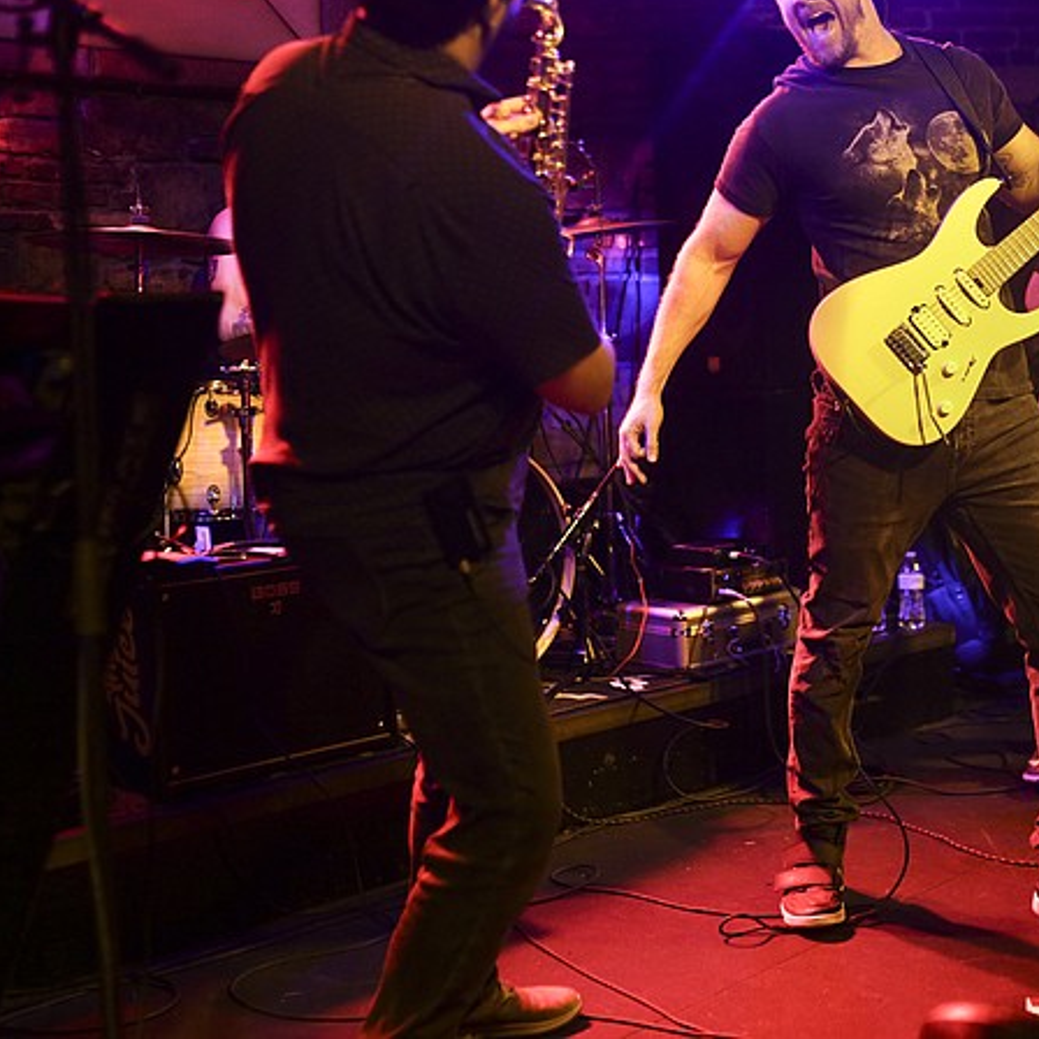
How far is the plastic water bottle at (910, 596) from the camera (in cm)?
616.8
